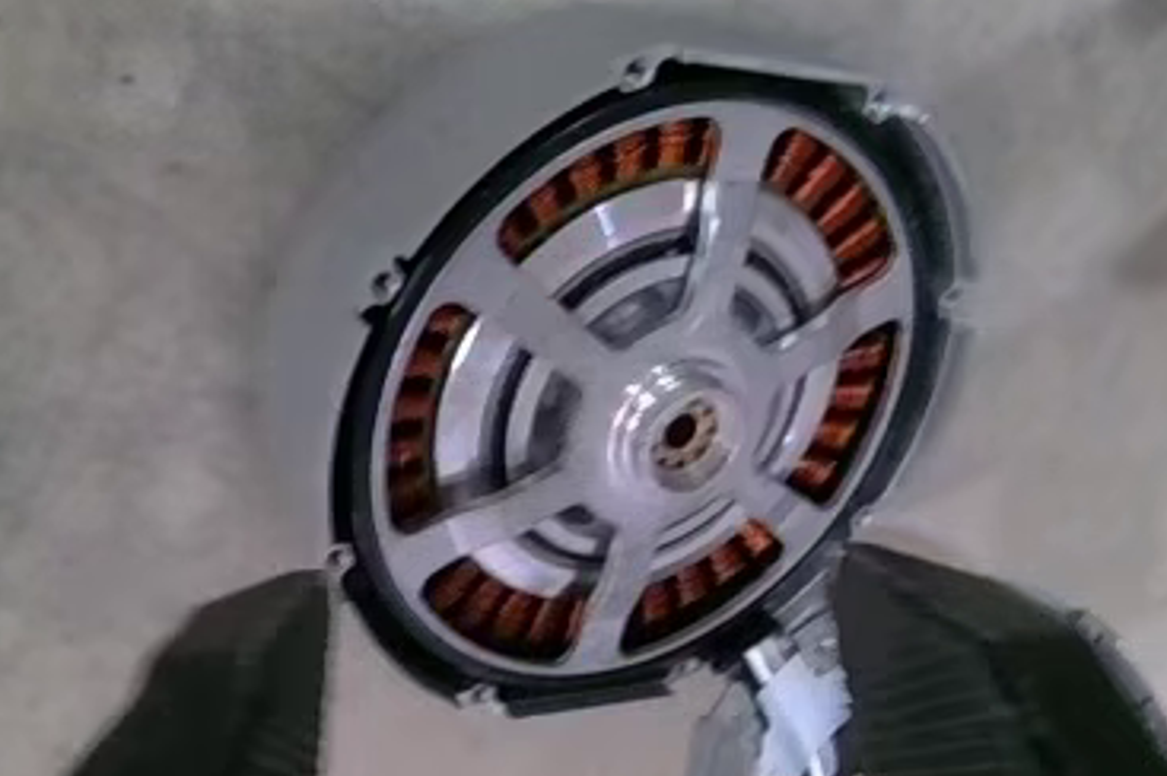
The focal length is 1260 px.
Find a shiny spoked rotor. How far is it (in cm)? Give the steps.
Location: (631, 399)
Edge pixels: (376, 590), (892, 180)
Span in the image = sqrt((892 - 376)**2 + (590 - 180)**2) = 659 px
Physical span ~ 7.9 cm
Distance = focal length * physical span / span in the image = 1260 * 7.9 / 659 = 15.1 cm
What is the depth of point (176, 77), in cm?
13.9
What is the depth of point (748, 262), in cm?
14.5
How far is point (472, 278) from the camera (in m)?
0.134
